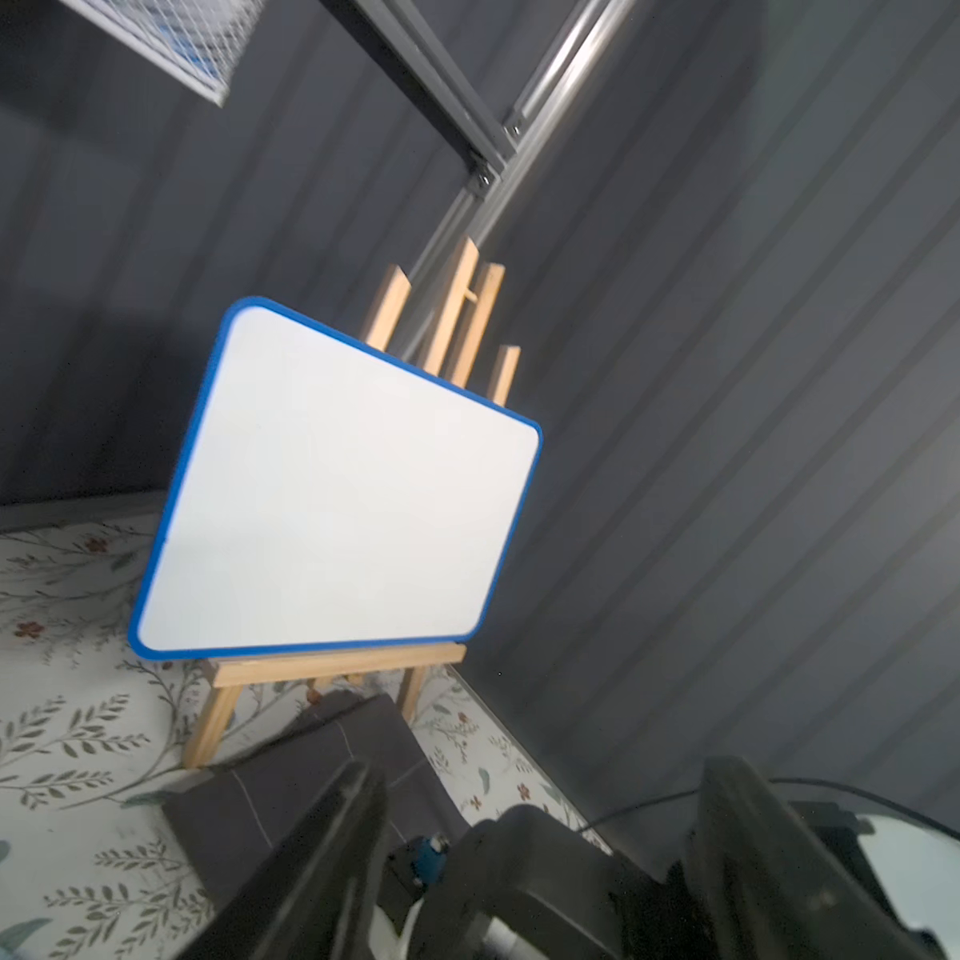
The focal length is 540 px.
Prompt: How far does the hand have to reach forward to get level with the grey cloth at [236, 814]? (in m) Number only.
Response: 0.156

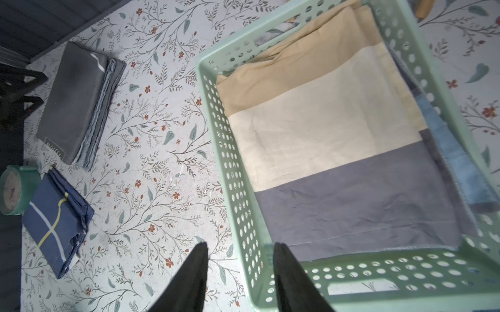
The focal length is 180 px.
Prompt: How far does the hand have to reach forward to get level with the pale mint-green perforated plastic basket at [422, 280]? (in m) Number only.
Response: 0.048

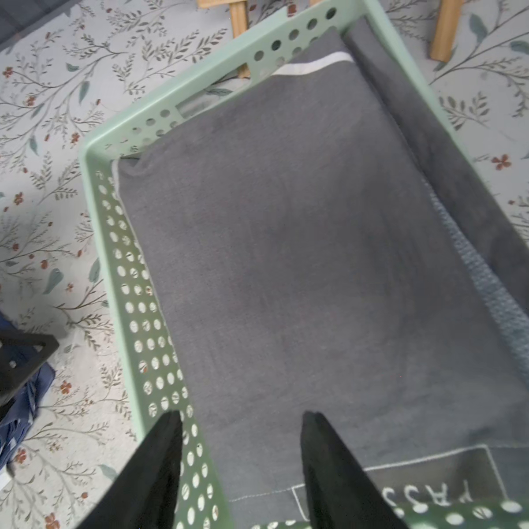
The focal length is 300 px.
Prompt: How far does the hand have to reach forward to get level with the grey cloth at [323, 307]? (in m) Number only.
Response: 0.098

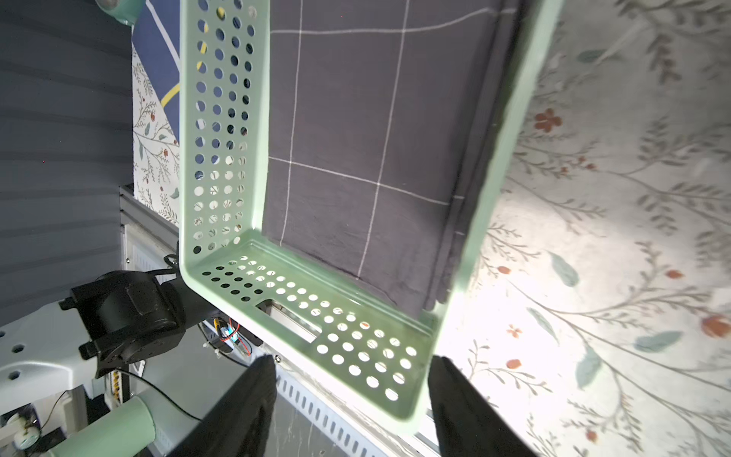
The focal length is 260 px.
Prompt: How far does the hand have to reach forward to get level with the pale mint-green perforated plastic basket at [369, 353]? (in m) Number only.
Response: 0.080

